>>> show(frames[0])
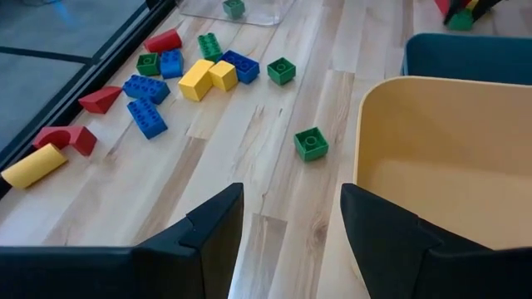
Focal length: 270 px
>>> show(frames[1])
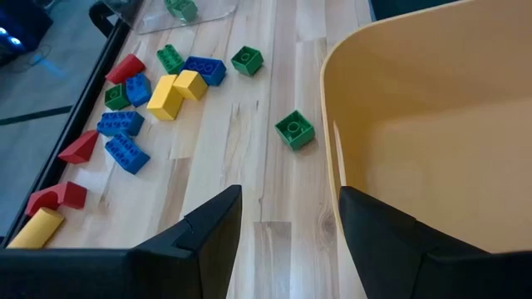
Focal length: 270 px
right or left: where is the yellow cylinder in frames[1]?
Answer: Left
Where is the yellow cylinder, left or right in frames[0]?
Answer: Left
